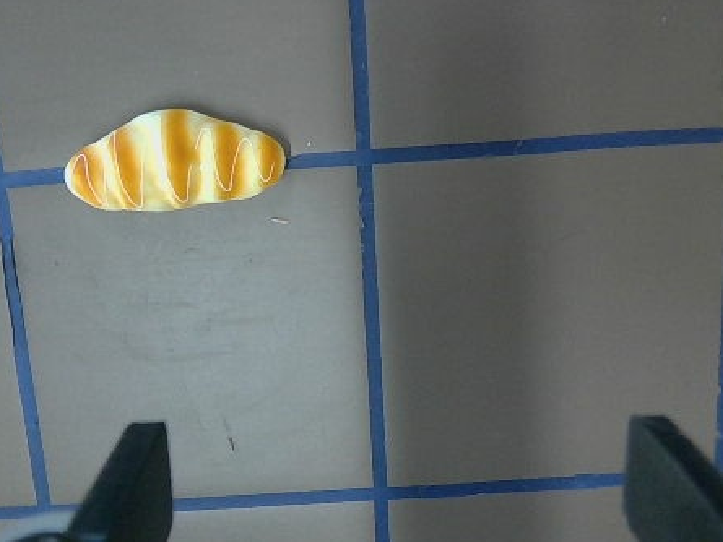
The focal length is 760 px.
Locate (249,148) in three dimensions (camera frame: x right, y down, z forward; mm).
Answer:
(-69, -76, 465)

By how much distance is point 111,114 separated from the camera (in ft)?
1.578

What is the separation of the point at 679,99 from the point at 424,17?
6.76 inches

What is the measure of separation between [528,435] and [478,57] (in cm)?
26.1

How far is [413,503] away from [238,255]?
8.58 inches

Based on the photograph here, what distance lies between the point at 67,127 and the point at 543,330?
0.342 m

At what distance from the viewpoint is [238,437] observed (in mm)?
534

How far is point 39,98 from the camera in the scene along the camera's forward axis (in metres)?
0.478

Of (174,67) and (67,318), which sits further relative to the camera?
(67,318)

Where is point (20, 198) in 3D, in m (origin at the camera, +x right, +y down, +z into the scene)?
(-0.224, -0.047, 0.492)

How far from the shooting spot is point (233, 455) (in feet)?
1.763

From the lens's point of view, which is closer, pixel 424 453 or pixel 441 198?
pixel 441 198

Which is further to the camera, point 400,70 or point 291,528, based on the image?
point 291,528

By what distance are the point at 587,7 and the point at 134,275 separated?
0.339 metres

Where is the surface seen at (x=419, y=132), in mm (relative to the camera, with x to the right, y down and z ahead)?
(38, -90, 489)

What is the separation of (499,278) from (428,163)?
0.092m

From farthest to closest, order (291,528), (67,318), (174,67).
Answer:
1. (291,528)
2. (67,318)
3. (174,67)

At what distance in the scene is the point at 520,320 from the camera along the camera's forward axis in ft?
1.704

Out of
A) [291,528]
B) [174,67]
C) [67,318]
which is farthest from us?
[291,528]

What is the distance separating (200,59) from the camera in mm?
475

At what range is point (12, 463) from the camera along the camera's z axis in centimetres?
53.5

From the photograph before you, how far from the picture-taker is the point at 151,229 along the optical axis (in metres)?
0.499

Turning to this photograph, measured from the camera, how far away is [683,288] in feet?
1.694
